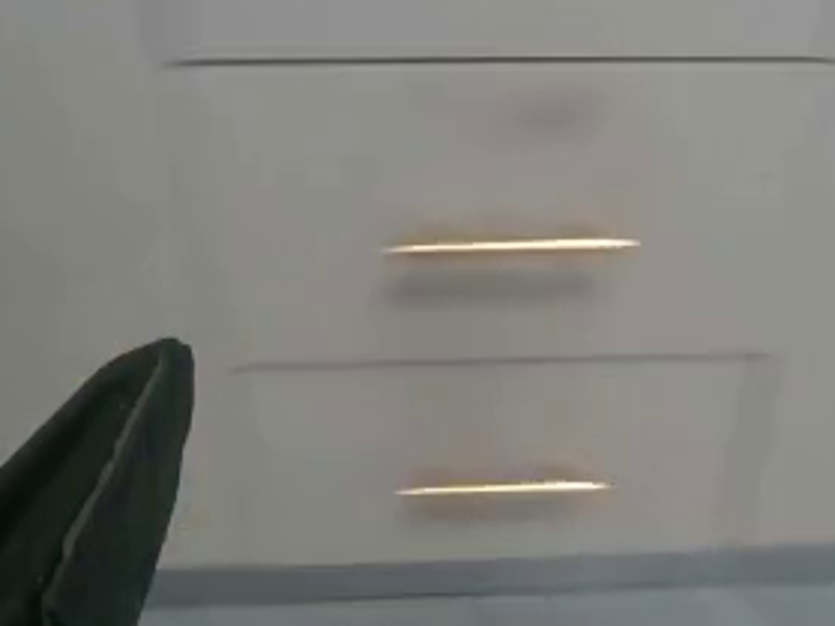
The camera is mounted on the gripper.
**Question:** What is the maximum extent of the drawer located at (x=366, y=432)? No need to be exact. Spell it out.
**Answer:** Forty-three centimetres

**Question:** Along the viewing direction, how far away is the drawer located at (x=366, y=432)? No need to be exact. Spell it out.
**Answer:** Eighty-one centimetres

